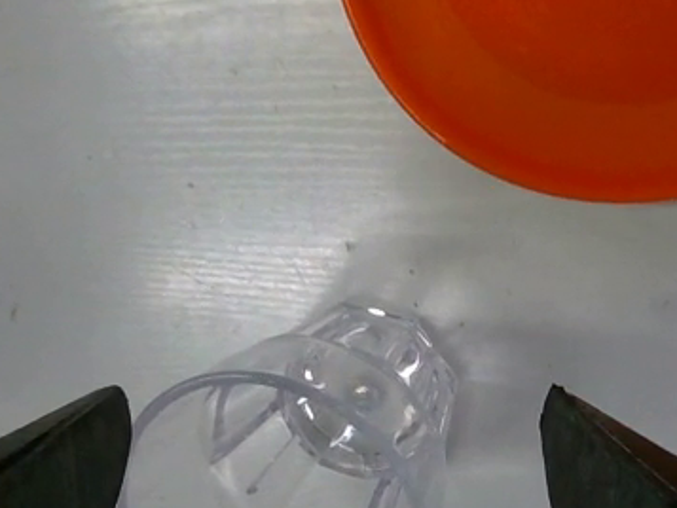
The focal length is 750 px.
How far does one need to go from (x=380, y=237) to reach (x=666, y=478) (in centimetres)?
16.0

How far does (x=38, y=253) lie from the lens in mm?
292

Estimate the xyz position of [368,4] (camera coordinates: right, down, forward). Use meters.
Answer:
(0.008, -0.066, 0.203)

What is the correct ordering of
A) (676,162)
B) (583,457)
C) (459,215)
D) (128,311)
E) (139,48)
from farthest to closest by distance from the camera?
(128,311) > (139,48) > (459,215) > (676,162) > (583,457)

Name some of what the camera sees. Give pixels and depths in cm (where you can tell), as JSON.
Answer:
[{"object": "orange plate", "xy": [628, 10], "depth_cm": 20.0}, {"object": "clear glass", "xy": [306, 503]}]

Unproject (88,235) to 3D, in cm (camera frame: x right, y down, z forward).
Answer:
(-9.4, -0.6, 28.4)

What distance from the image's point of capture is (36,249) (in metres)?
0.292

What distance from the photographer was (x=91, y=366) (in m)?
0.297

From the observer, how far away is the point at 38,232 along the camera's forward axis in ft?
0.952

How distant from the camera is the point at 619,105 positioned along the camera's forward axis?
0.202 m

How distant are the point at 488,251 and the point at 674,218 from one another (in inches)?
2.19

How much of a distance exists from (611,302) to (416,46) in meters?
0.098

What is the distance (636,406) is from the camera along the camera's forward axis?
232mm

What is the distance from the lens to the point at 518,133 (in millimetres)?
204

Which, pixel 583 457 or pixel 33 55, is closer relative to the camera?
pixel 583 457

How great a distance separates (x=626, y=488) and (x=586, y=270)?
0.452 ft

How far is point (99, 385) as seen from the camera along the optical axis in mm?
298

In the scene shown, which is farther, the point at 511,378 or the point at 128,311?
the point at 128,311
